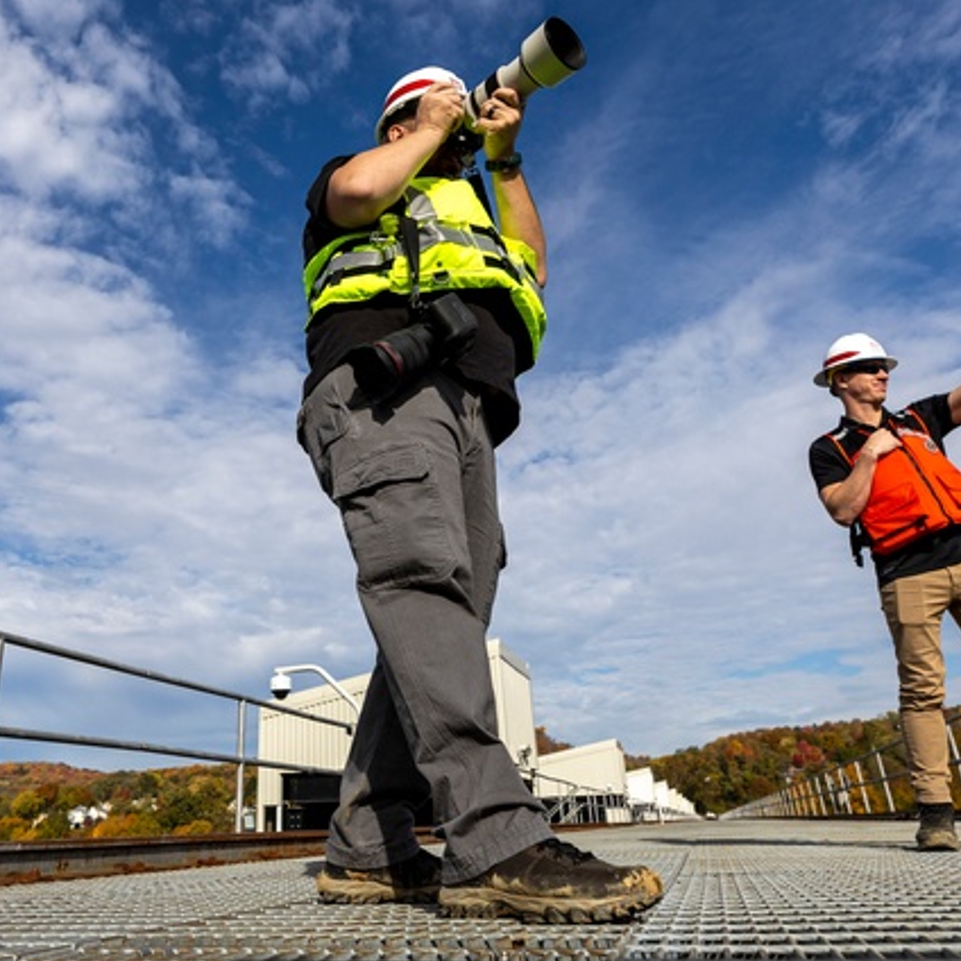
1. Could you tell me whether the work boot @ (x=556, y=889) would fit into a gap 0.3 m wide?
Yes.
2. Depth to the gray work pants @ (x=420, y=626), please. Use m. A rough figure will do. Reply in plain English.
The camera is 1.8 m from the gray work pants @ (x=420, y=626).
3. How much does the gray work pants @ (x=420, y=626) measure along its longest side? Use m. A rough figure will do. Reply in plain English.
0.8 m.
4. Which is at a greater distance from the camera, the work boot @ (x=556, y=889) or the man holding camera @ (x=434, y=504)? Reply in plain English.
It would be the man holding camera.
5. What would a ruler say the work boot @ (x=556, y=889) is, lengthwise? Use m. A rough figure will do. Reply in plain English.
About 0.3 m, I think.
